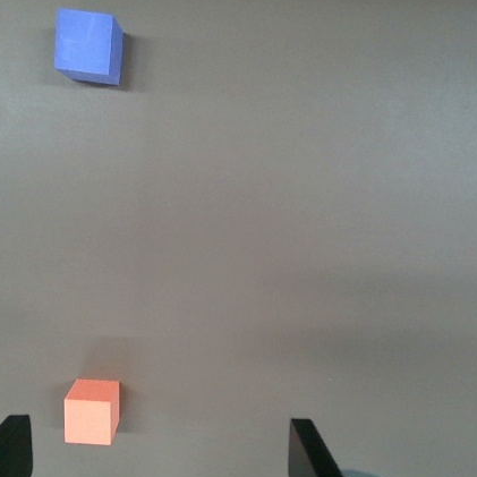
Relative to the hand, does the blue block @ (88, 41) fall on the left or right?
left
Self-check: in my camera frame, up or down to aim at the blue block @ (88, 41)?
up
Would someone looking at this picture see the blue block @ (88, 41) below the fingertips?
no
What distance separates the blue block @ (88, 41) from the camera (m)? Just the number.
0.464
